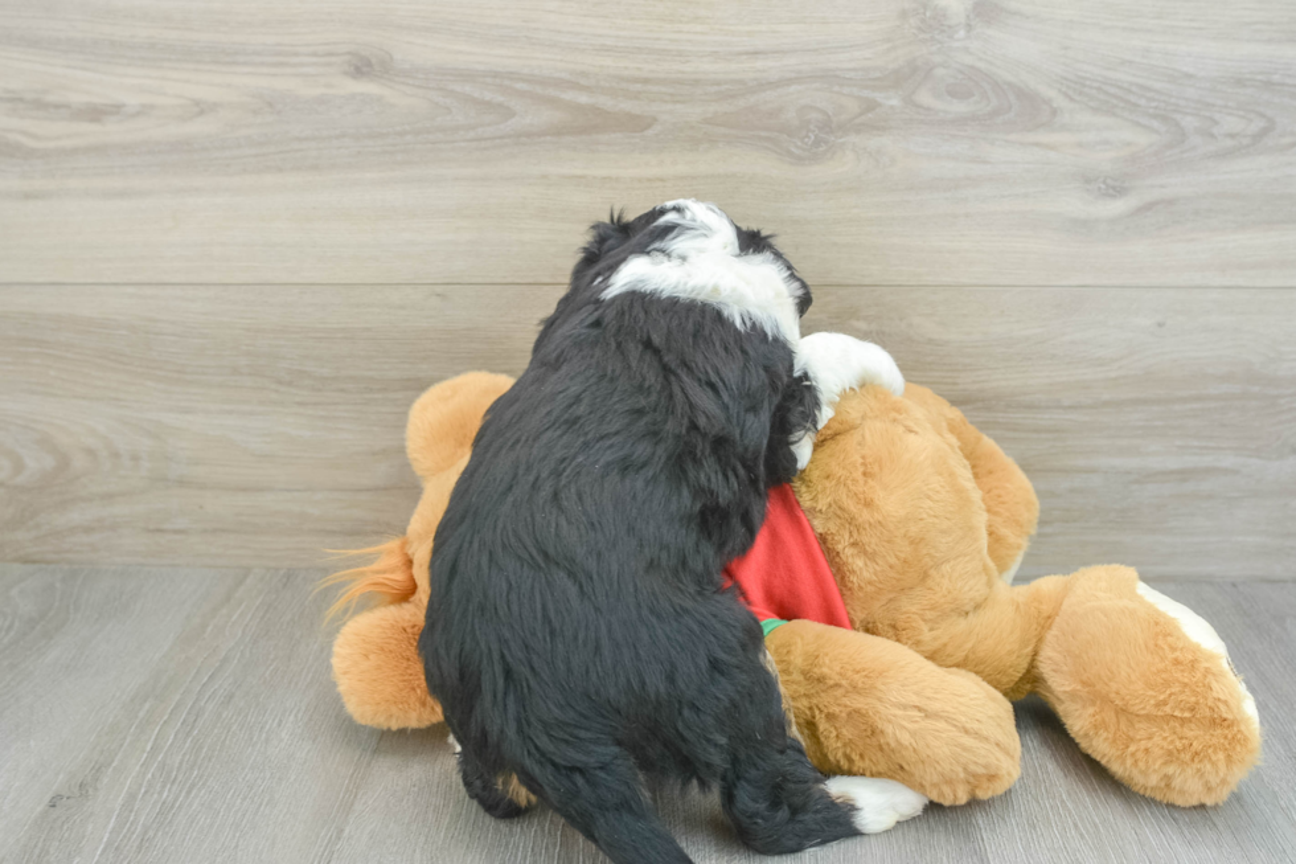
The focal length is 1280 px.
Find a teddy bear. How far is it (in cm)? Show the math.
Pixel: (889, 617)
Opposite edges: (360, 551), (1239, 676)
Size in the image = sqrt((1239 - 360)^2 + (676 - 551)^2) = 888 px
Physical size: about 44.2 cm
Depth = focal length * physical size / size in the image = 1280 * 44.2 / 888 = 63.7 cm
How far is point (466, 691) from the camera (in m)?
0.564
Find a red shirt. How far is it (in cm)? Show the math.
Pixel: (787, 568)
Opposite edges: (770, 490), (808, 619)
Size in the image = sqrt((808 - 770)^2 + (619 - 490)^2) = 134 px
Physical size: about 6.7 cm
Depth = focal length * physical size / size in the image = 1280 * 6.7 / 134 = 64.0 cm
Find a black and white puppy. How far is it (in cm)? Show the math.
Pixel: (642, 545)
Opposite edges: (610, 852), (679, 201)
Size in the image = sqrt((679 - 610)^2 + (852 - 201)^2) = 655 px
Physical size: about 29.3 cm
Depth = focal length * physical size / size in the image = 1280 * 29.3 / 655 = 57.3 cm
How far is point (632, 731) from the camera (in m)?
0.556
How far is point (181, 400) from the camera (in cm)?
82.6
